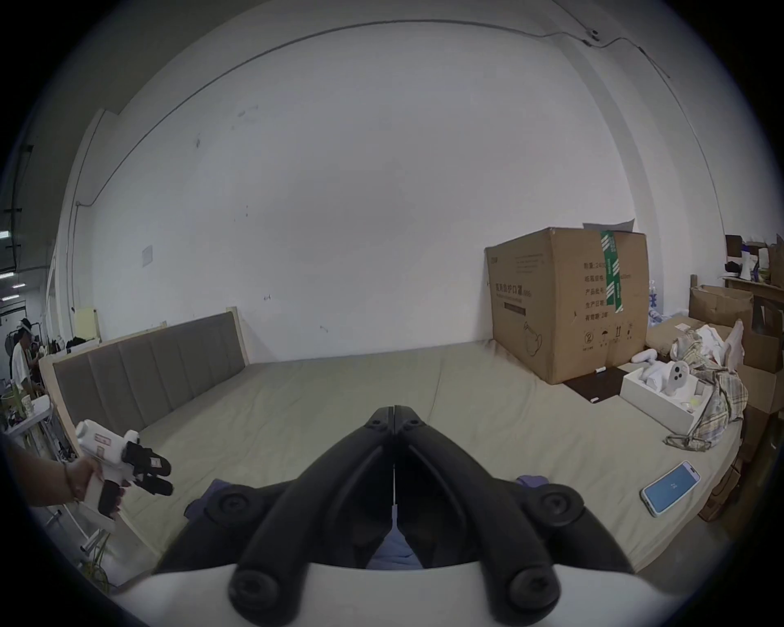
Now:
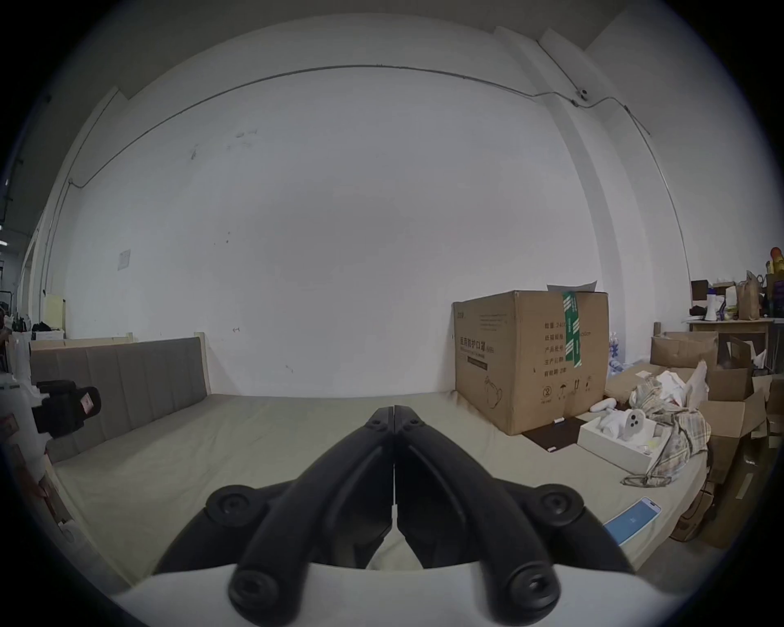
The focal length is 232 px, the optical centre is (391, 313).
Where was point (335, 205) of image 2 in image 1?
[350, 160]
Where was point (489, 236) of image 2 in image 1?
[517, 176]
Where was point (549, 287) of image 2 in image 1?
[585, 225]
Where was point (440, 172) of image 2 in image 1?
[457, 115]
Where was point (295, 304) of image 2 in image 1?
[322, 264]
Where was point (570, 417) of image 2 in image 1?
[612, 367]
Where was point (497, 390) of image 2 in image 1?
[537, 336]
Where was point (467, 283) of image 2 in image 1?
[498, 226]
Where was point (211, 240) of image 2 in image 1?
[229, 216]
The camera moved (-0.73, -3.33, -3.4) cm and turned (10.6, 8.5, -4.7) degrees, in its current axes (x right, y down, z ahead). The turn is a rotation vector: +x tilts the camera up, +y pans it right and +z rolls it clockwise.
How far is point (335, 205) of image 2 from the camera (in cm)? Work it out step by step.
Match in image 1: (350, 160)
Lens distortion: too large to triangulate
Estimated depth ≈ 123.9 cm
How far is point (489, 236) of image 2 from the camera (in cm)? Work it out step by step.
Match in image 1: (517, 176)
Lens distortion: too large to triangulate
Estimated depth ≈ 132.6 cm
